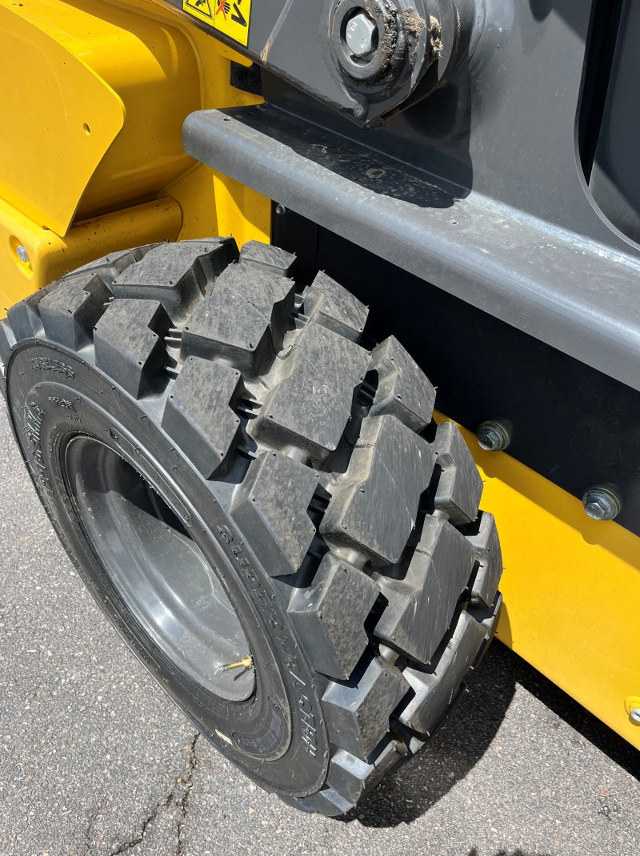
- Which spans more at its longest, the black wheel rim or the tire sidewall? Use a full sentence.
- Size-wise, of the black wheel rim and the tire sidewall, the bigger one is the tire sidewall.
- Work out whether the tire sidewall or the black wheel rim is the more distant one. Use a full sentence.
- Comparing how far the tire sidewall and the black wheel rim are from the camera, the farther is the black wheel rim.
